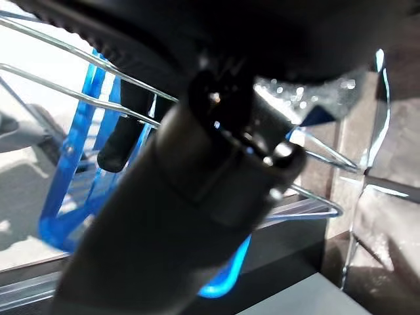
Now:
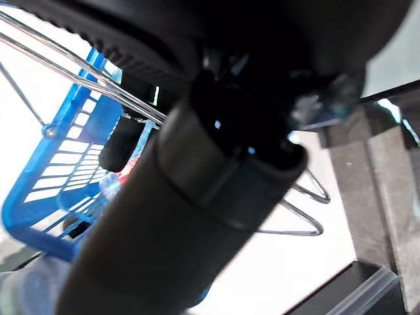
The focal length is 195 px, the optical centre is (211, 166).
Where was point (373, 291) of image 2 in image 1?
[304, 209]
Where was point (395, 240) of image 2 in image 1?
[336, 177]
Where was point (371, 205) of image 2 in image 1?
[329, 139]
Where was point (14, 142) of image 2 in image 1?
out of view
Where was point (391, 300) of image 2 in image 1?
[316, 222]
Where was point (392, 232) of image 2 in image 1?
[336, 170]
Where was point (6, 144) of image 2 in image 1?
out of view
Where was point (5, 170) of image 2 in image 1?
out of view
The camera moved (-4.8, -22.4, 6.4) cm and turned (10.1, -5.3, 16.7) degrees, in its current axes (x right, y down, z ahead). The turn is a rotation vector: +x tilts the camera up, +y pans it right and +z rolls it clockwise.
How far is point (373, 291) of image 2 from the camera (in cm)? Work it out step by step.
In image 1: (304, 209)
Lens distortion: too large to triangulate
Depth by eye ≈ 59.3 cm
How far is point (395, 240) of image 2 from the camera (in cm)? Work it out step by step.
In image 1: (336, 177)
Lens distortion: small
With the camera's turn undone = (336, 177) rotated by (-10.1, 5.3, -16.7) degrees = (367, 171)
Disparity in y = 171 - 240 = -69 px
Pixels from centre = 171 - 166 = 5 px
Depth = (focal length × move down - pixels from centre × move ahead) / disparity = (195 × (-22.4) - 5 × 6.4) / (-69) = (-4368 - 32) / (-69) = -4400 / (-69) = 63.8 cm
